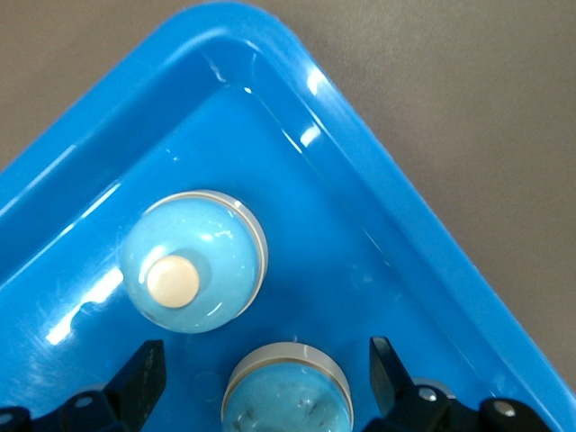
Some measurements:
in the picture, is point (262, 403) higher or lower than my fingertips lower
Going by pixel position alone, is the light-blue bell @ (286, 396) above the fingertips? no
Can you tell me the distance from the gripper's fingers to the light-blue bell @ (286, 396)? 1.0 in
